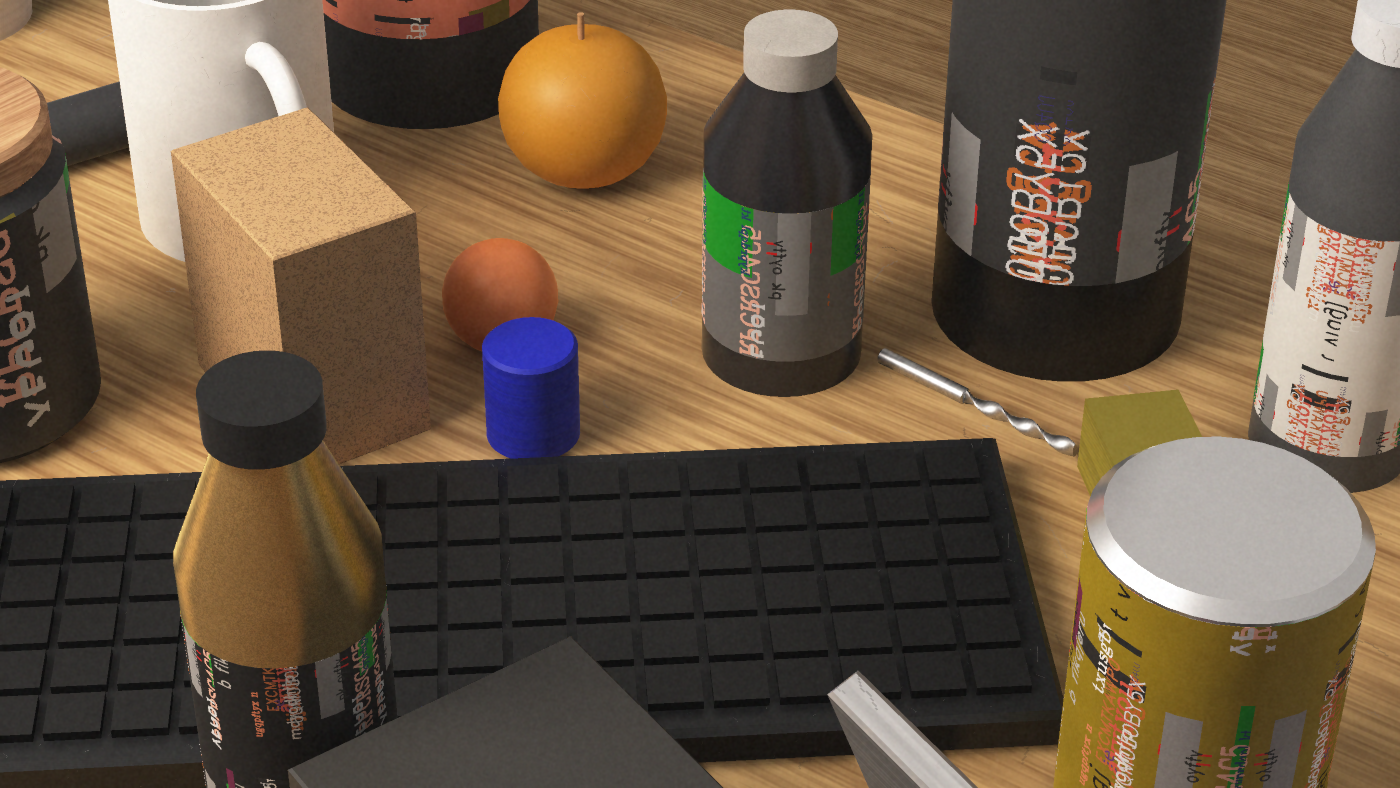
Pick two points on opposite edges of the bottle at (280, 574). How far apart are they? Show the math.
True span ≈ 10.7 cm
Edge pixels: (249, 352), (307, 760)
Span in pixels = √((307 − 249)² + (760 − 352)²) = 412 px
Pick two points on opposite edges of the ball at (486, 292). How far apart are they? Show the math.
True span ≈ 3.9 cm
Edge pixels: (444, 311), (549, 266)
Span in pixels = √((549 − 444)² + (311 − 266)²) = 114 px
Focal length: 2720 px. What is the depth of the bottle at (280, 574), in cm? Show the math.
Depth = focal length × true span / span in pixels = 2720 × 10.7 / 412 = 70.6 cm
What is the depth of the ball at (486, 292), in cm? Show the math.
Depth = focal length × true span / span in pixels = 2720 × 3.9 / 114 = 93.1 cm
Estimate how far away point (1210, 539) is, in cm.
69.2
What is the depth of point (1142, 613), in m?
0.684
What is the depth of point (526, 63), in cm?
99.3
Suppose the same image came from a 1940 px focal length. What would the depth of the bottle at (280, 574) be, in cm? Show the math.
Depth = focal length × true span / span in pixels = 1940 × 10.7 / 412 = 50.4 cm
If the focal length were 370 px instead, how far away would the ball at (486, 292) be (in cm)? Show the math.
Depth = focal length × true span / span in pixels = 370 × 3.9 / 114 = 12.7 cm
